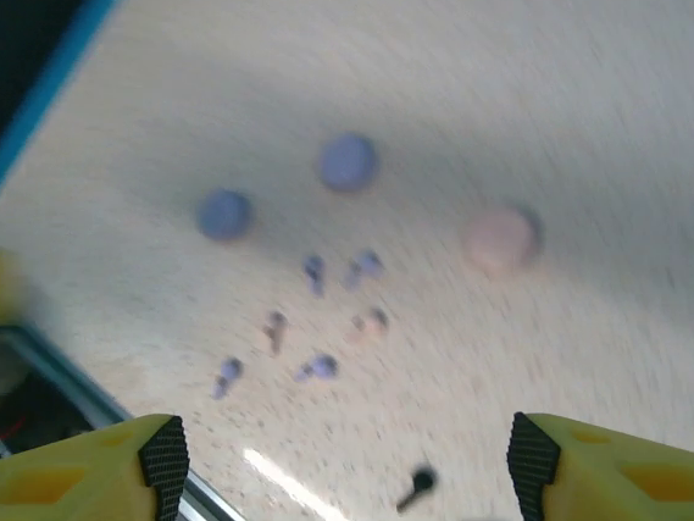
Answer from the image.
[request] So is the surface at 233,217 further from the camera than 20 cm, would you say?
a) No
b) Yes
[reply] b)
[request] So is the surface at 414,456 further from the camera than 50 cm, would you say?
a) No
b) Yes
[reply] a)
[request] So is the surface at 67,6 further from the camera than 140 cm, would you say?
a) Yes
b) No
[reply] b)
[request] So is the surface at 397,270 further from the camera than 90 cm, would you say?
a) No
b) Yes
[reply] a)
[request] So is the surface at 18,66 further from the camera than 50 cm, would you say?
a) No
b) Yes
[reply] b)
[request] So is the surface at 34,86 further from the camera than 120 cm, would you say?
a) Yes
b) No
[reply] b)
